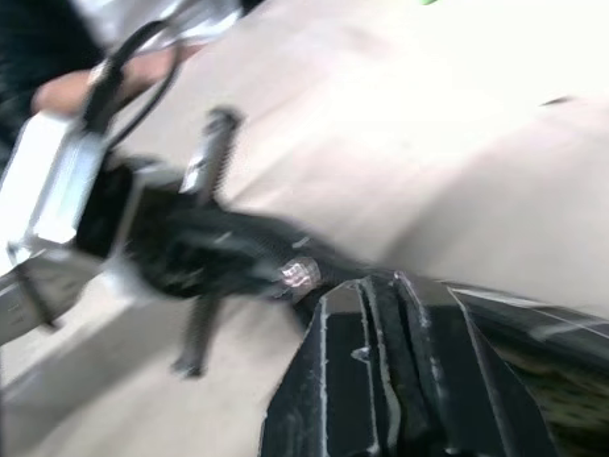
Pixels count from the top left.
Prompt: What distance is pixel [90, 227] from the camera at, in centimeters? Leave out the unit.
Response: 20.8

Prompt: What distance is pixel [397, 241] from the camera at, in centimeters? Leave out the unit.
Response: 27.9

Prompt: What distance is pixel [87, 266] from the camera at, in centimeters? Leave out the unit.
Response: 22.9

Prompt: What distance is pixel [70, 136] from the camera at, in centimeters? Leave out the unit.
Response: 21.1

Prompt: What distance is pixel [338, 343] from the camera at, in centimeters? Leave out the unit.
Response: 7.0

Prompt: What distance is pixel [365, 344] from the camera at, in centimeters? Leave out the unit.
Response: 6.9

